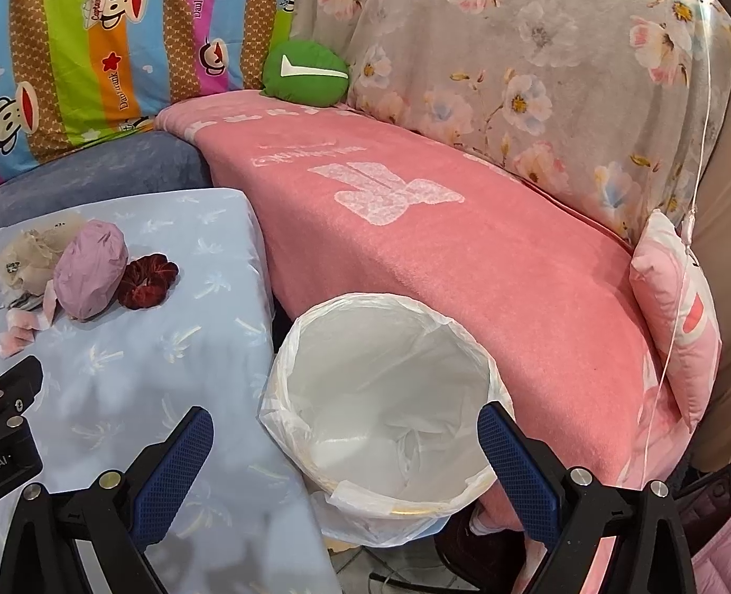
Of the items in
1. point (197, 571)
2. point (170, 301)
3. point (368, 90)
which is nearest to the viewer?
point (197, 571)

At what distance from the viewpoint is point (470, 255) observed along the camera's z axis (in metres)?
0.463

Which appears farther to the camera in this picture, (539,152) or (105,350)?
(539,152)

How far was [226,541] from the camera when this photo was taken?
0.173 metres

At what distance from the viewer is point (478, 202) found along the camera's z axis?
62.3 cm

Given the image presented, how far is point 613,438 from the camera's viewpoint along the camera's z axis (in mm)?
274

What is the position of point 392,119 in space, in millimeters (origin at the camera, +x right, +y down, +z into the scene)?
(110, -666, 1100)

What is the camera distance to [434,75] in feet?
2.834

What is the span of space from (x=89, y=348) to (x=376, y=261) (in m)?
0.368

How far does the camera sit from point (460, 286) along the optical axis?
1.316 feet

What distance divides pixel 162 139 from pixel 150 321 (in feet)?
2.645

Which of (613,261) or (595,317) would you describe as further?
(613,261)

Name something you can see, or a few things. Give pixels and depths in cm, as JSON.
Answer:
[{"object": "white bag", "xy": [388, 404], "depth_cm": 48.2}, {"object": "green cushion", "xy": [306, 73], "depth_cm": 104.5}, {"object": "pink blanket", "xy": [451, 261], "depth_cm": 44.0}, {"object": "floral cover", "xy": [530, 71], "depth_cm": 65.2}]

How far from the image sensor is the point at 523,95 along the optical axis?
710mm

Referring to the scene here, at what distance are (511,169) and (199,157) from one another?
35.24 inches

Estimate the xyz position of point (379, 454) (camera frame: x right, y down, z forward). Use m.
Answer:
(0.025, 0.252, 0.485)

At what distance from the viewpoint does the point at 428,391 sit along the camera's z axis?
430 millimetres

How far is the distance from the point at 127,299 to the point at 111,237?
0.075m
